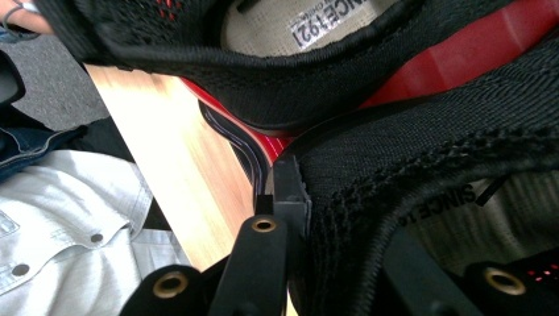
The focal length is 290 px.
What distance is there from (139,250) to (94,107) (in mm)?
741

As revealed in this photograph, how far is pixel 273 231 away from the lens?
70mm

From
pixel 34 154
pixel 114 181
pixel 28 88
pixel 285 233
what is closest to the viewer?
pixel 285 233

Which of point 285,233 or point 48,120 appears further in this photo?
point 48,120

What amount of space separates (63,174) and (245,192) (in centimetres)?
29.3

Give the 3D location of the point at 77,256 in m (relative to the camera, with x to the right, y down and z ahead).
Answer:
(-0.284, 0.138, 0.399)

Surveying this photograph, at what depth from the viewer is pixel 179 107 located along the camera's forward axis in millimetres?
475

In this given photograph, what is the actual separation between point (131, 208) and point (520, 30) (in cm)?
52.5

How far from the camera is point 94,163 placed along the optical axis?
0.50 meters

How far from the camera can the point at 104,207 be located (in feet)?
1.47

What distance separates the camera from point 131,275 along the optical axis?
449 mm

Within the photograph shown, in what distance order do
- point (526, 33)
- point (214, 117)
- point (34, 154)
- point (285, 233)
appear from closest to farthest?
1. point (285, 233)
2. point (526, 33)
3. point (214, 117)
4. point (34, 154)

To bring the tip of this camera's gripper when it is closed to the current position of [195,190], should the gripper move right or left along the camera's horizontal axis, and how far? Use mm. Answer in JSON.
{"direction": "left", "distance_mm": 148}

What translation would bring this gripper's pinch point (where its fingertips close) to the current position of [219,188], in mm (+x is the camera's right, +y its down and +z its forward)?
(-109, 46, 372)

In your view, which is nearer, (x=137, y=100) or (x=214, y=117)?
(x=214, y=117)

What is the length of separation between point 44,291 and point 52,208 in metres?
0.11

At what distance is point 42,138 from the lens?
54.8 cm

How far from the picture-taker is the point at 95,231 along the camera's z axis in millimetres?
432

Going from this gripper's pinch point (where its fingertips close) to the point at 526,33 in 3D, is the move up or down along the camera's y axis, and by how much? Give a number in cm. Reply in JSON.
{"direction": "up", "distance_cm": 6.7}

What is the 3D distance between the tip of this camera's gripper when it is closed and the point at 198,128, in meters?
0.40

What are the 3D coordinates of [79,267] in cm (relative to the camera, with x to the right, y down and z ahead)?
(-28.1, 15.5, 40.0)

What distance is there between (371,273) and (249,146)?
0.32m

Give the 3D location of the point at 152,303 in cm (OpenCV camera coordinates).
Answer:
(-2.3, 2.7, 5.2)

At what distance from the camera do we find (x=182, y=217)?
1.558 ft

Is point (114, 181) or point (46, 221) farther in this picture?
point (114, 181)

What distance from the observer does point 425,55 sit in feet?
0.48

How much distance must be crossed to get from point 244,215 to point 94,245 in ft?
0.74
